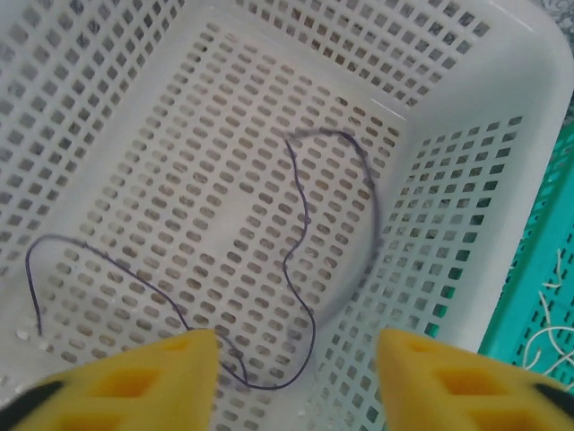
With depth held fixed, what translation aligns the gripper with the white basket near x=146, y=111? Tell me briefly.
Slide 0.105 metres left and 0.032 metres up.
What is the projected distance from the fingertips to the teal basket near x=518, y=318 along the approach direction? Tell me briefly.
Estimated 0.064 metres.
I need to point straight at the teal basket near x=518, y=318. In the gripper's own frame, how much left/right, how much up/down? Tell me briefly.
Shift 0.109 metres right and 0.046 metres down.
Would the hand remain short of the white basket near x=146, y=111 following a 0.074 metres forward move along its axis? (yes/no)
yes
